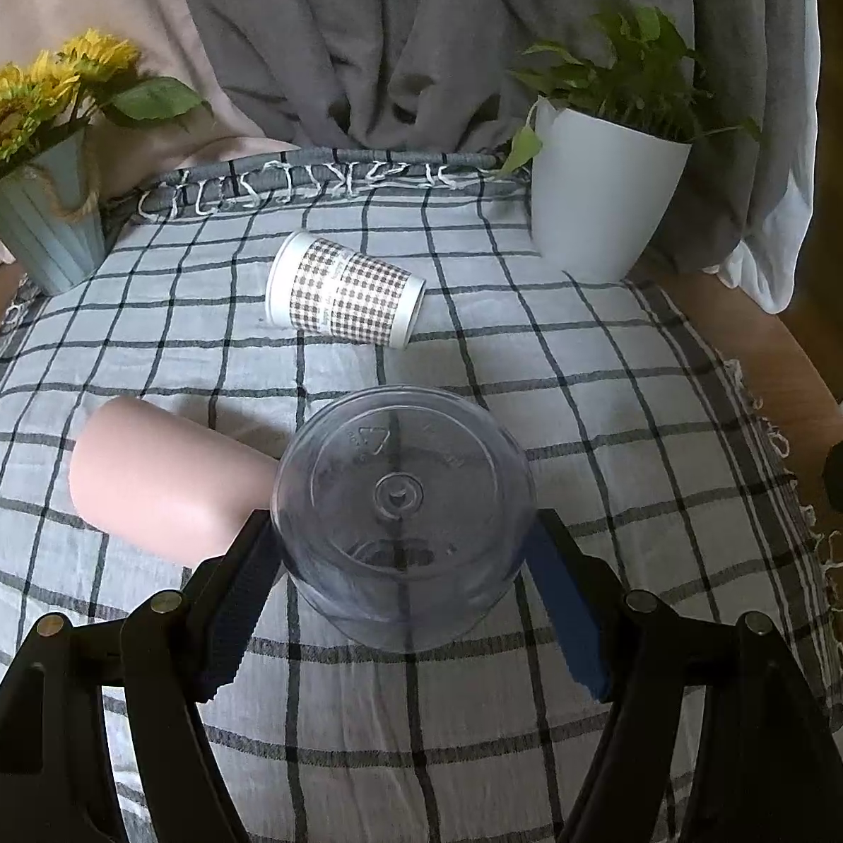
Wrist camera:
If a bug swapped left and right in a detector, which object would it wrongly call the left one, the sunflower vase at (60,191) or the white patterned paper cup?
Answer:
the white patterned paper cup
If the sunflower vase is the target, which direction of camera turn would worsen the aim, left or right?
Answer:
right
